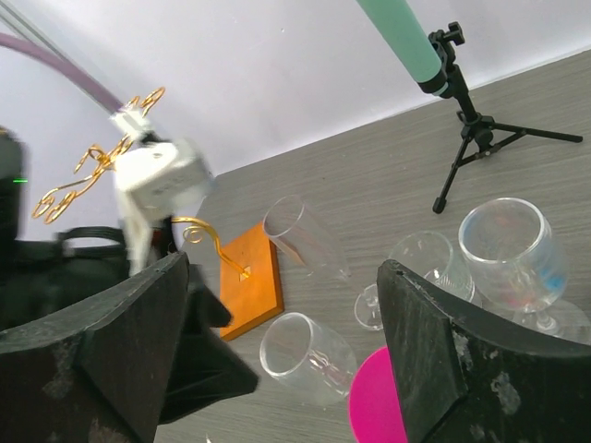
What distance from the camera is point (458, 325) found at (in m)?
0.085

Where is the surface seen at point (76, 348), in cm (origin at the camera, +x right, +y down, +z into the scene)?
(-4.1, 2.4, 7.3)

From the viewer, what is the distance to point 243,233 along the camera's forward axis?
0.787 meters

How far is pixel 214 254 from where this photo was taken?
85.0 centimetres

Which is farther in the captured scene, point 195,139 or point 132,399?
point 195,139

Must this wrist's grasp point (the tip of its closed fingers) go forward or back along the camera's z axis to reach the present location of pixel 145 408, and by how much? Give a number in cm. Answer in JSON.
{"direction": "back", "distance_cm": 4.1}

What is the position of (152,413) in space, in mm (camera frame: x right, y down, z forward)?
(-42, 56, 115)

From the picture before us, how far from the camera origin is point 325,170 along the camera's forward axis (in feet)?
2.582

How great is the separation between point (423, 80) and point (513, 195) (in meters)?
0.203

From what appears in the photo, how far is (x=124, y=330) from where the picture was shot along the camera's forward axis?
9.4 cm

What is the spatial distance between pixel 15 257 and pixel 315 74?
0.661 m

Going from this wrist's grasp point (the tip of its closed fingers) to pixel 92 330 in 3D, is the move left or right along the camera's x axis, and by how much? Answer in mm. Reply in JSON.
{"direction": "left", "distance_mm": 36}

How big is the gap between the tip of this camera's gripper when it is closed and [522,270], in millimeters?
206

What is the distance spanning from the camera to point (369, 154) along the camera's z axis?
0.729 meters

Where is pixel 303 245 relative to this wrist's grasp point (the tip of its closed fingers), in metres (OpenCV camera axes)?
(0.013, 0.008, 0.259)

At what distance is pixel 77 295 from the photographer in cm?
21.1

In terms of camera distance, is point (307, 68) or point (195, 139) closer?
point (307, 68)

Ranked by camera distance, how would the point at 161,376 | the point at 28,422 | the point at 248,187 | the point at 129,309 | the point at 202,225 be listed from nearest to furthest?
the point at 28,422 → the point at 129,309 → the point at 161,376 → the point at 202,225 → the point at 248,187

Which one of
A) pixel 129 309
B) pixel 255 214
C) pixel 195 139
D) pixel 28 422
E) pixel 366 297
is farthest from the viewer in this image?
pixel 195 139

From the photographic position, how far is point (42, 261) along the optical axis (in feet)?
0.696

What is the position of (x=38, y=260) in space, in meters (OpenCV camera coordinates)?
(-0.139, 0.021, 0.211)

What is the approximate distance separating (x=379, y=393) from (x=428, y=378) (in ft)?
0.708

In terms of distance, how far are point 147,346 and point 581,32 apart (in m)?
0.727

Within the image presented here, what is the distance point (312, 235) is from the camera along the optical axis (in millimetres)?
408

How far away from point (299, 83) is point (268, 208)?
10.06 inches

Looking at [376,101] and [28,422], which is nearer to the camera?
[28,422]

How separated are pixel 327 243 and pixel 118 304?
1.143ft
